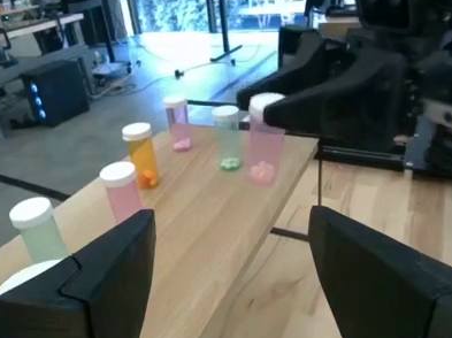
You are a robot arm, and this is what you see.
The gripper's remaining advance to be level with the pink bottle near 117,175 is 16 cm.
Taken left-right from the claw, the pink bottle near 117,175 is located 7 cm left.
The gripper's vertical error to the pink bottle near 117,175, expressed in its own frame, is 5 cm down.
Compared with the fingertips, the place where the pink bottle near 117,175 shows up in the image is higher.
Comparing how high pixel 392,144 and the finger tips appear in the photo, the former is higher.
